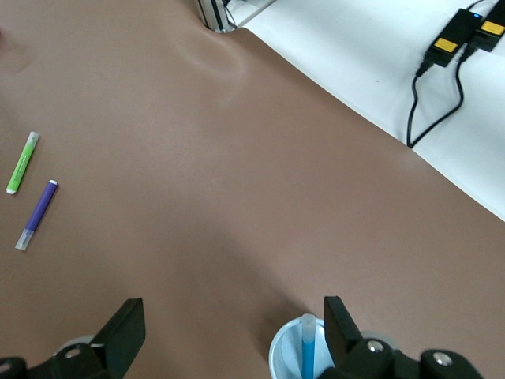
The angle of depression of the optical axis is 67°.
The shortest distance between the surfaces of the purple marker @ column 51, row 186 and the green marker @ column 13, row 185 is 6.6 cm.
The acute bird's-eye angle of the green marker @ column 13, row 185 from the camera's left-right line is 84°.
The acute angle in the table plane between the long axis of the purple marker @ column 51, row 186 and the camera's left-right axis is 73°.
